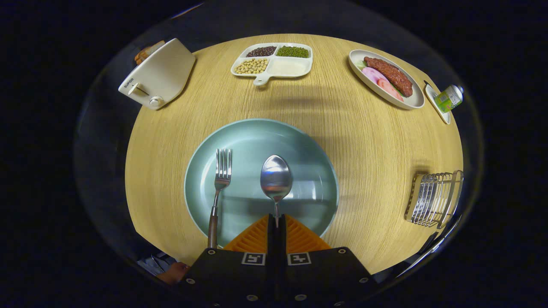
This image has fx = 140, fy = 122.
Say the depth of the steel spoon at <276, 177>. Measure in centimeters. Roughly is fine. Use a full sentence. The range from the camera to the steel spoon at <276, 177> is 17 cm.
Which of the pale green plate at <299, 141> and the surface at <226, 94> is at the greater distance from the camera? Use a full sentence. Comparing how far the pale green plate at <299, 141> and the surface at <226, 94> are from the camera, the farther is the surface at <226, 94>.
Which one is farther, camera-wise: the surface at <349, 105> or the surface at <332, 211>? Use a full sentence. Of the surface at <349, 105> and the surface at <332, 211>, the one with the larger depth is the surface at <349, 105>.
Camera-wise, the surface at <331, 78> or the surface at <193, 169>, which is closer? Use a full sentence. Checking the surface at <331, 78> against the surface at <193, 169>, the one with less depth is the surface at <193, 169>.
How far away from the viewer does the steel fork at <219, 188> sit (centimeters)? Roughly is fine. Use a full sentence. Looking through the camera, the steel fork at <219, 188> is about 18 cm away.
How far off is the surface at <382, 108> from whoever took this picture (centimeters)? Roughly is fine. Tell me briefly. The depth at the surface at <382, 108> is 18 cm.
For this image, determine the depth of the surface at <290, 227>. Measure in centimeters. Roughly is fine. Use a full sentence. The distance from the camera to the surface at <290, 227> is 11 cm.
